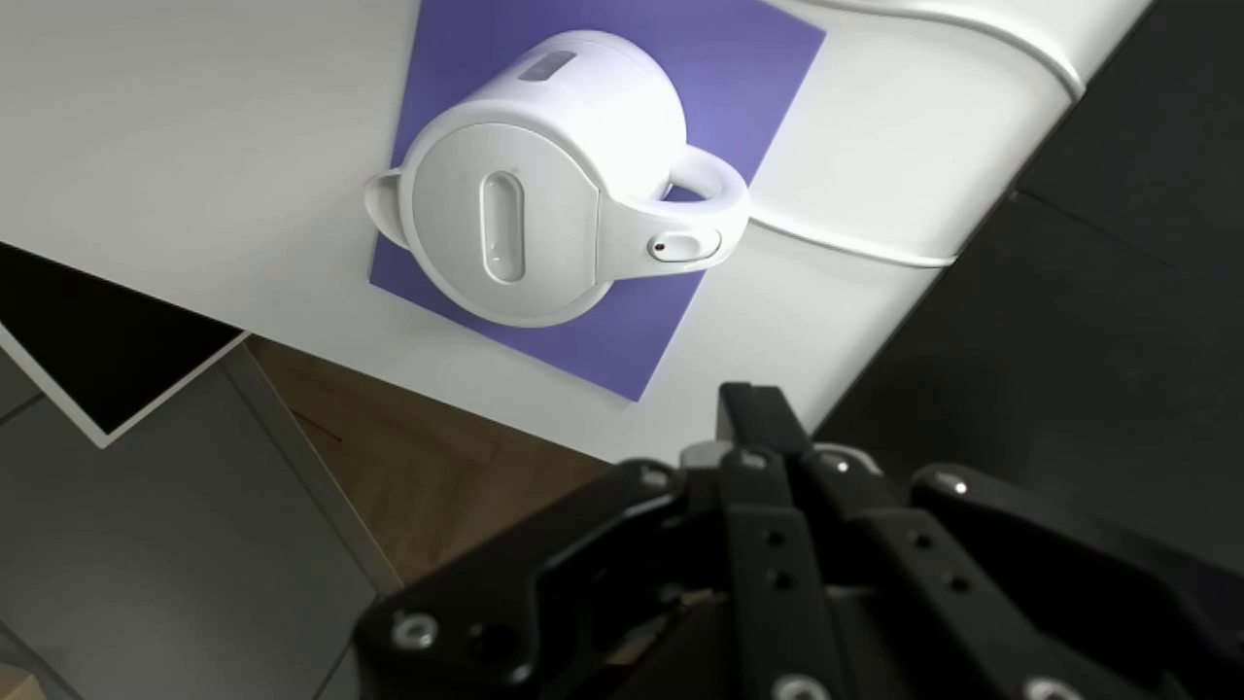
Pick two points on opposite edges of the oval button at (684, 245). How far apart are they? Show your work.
True size: about 3.6 cm
Endpoints: (648, 248), (718, 244)
Size in pixels = sqrt((718 - 648)^2 + (248 - 244)^2) = 70 px
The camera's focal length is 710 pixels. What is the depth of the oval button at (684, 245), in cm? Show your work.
Distance = focal length * true size / size in pixels = 710 * 3.6 / 70 = 36.5 cm
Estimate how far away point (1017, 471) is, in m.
0.571
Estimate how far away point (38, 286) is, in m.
1.127
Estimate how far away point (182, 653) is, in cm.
143.3
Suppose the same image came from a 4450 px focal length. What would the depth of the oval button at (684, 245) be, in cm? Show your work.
Distance = focal length * true size / size in pixels = 4450 * 3.6 / 70 = 228.9 cm
